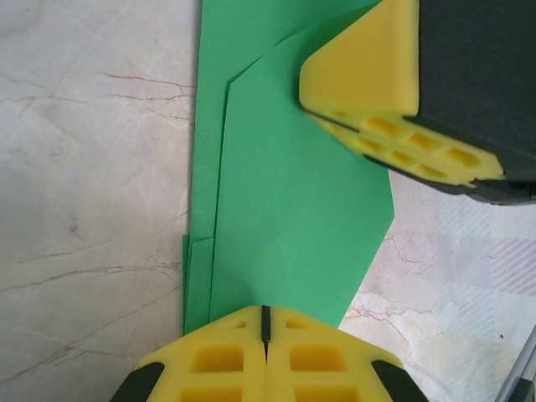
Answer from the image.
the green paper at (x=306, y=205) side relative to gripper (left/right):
Right.
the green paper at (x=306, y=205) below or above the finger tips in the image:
Above.
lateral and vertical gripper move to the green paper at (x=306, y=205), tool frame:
0.5 inches to the right and 0.9 inches up.
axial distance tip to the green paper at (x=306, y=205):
1.1 inches.
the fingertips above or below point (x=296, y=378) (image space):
Above.
